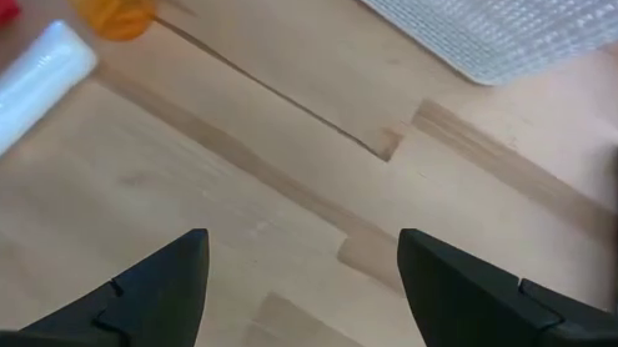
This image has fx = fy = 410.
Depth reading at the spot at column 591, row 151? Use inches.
From the lens, the spot at column 591, row 151 is about 9.5 inches away.
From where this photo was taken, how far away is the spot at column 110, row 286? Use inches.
The camera sees the spot at column 110, row 286 at a depth of 2.7 inches.
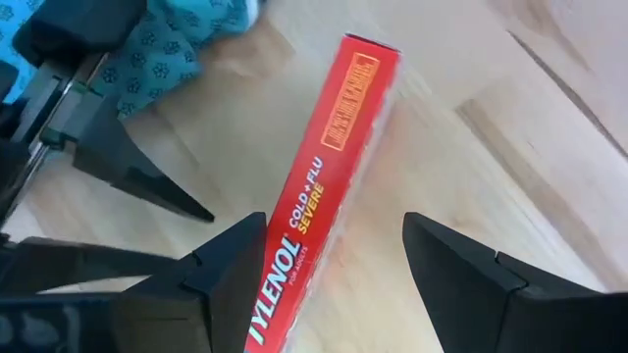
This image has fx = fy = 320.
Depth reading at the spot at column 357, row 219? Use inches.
From the lens, the spot at column 357, row 219 is about 6.8 inches away.
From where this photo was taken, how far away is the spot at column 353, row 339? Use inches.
The camera sees the spot at column 353, row 339 at a depth of 6.9 inches.
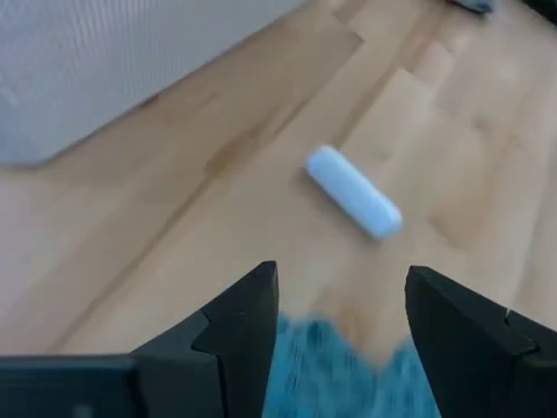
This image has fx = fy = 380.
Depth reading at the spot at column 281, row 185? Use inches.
From the lens, the spot at column 281, row 185 is about 10.7 inches away.
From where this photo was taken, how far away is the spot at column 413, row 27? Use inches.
The camera sees the spot at column 413, row 27 at a depth of 15.6 inches.
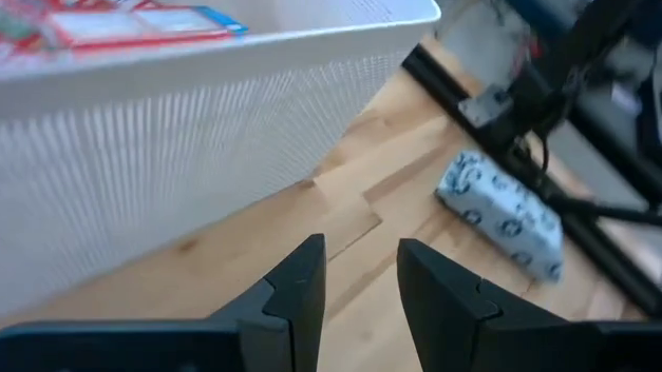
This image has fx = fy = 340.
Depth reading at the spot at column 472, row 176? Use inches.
From the lens, the spot at column 472, row 176 is about 18.2 inches away.
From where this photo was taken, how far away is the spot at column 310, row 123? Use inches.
The camera sees the spot at column 310, row 123 at a depth of 10.3 inches.
